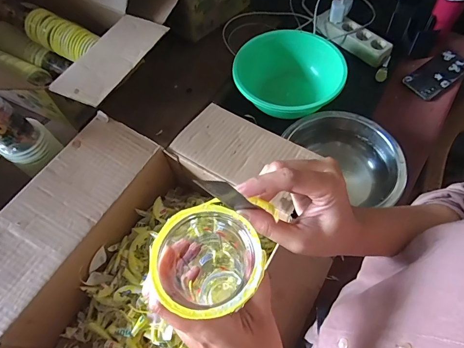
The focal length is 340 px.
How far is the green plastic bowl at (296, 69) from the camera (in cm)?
73.6
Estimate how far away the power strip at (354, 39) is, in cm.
83.5
